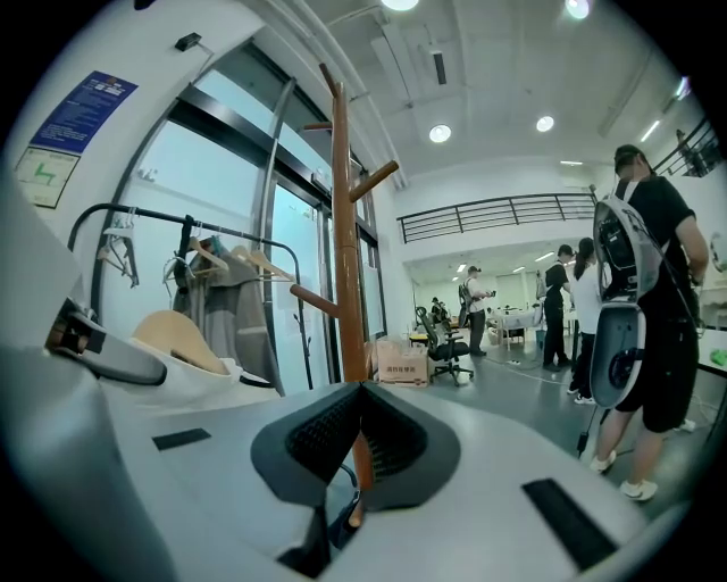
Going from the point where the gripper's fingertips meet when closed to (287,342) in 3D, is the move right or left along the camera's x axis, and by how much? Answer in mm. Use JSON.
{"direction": "left", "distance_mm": 610}

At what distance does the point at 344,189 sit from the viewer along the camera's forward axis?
0.767ft

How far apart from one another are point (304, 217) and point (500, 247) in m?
4.355

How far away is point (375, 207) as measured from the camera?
3.620 m

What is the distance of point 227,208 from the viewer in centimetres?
93.1

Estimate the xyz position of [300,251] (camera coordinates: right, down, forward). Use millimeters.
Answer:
(-604, -410, 1546)

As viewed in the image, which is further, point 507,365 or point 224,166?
point 507,365

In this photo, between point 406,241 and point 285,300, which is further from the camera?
point 406,241

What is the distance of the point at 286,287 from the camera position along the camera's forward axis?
4.444 ft

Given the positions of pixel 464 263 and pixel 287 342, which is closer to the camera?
pixel 287 342

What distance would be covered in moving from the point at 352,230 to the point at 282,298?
4.096 feet

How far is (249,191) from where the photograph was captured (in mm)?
1093

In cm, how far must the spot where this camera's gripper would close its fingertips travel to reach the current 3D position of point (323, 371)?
174.7

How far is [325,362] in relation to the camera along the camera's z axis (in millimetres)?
1693

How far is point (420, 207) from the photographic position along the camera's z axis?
4.290 metres

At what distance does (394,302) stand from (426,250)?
1830 millimetres

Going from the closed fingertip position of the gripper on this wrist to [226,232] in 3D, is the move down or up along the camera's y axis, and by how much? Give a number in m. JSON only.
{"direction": "up", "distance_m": 0.324}

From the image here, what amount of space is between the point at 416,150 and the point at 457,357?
15.991 ft

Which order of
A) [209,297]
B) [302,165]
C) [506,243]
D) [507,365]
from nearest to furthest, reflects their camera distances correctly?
[209,297], [302,165], [507,365], [506,243]

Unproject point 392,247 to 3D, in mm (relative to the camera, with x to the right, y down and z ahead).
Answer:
(613, -1038, 3627)

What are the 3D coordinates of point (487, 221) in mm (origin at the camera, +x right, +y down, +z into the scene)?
(3115, -1865, 3588)

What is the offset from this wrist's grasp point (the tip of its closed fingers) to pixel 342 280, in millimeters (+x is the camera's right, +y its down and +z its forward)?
(-22, -73, 118)

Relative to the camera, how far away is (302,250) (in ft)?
5.159

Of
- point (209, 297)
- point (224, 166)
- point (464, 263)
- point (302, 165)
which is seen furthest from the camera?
point (464, 263)

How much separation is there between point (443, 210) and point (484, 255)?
1.596m

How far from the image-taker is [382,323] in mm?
3289

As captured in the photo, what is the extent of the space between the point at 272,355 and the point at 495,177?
591.0cm
